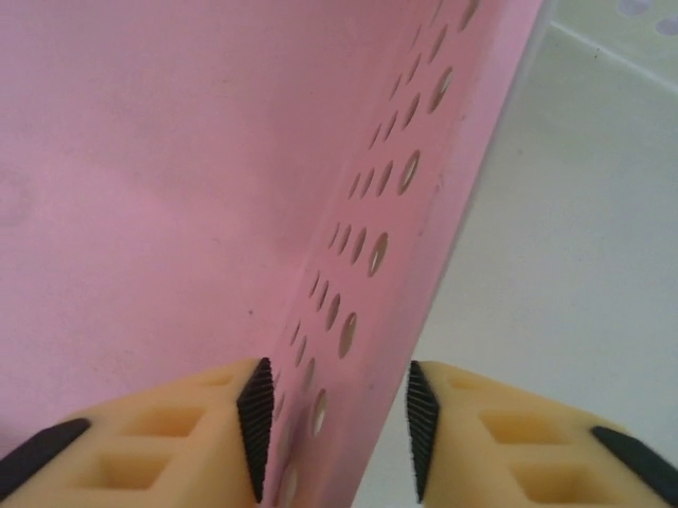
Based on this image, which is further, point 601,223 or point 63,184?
point 601,223

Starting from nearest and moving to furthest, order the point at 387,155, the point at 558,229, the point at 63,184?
the point at 387,155 < the point at 63,184 < the point at 558,229

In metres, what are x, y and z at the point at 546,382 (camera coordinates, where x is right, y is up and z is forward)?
(0.079, -0.049, 0.154)

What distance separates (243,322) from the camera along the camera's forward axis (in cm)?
14.0

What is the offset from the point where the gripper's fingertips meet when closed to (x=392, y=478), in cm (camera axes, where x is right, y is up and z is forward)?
(1.9, -5.4, 5.7)

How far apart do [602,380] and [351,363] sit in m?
0.139

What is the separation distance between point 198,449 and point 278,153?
0.099m

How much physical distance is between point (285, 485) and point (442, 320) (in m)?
0.086

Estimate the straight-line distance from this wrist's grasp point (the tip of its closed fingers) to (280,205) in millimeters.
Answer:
66

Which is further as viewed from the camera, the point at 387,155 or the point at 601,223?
the point at 601,223

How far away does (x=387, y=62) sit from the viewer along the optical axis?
137mm

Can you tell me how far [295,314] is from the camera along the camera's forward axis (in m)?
0.130

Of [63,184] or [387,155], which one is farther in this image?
[63,184]

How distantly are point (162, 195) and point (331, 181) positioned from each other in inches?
2.17

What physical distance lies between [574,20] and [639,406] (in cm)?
14.6

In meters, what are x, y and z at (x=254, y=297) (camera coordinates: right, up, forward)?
(-0.028, -0.015, 0.140)

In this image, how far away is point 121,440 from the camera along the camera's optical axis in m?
0.060

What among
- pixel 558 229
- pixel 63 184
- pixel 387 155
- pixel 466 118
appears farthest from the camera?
pixel 558 229

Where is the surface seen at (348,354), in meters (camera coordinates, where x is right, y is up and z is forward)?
(0.002, -0.016, 0.066)

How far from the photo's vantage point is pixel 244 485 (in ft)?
0.237

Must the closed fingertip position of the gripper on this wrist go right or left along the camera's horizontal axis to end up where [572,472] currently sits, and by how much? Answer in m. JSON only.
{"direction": "right", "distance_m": 0.031}

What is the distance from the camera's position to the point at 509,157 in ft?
0.478

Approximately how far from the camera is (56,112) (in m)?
0.127

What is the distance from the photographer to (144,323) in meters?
0.136

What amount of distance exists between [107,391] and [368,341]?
0.383ft

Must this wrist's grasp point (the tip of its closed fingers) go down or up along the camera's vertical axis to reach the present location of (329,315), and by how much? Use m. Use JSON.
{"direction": "up", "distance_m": 0.017}

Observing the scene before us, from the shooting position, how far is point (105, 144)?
130 mm
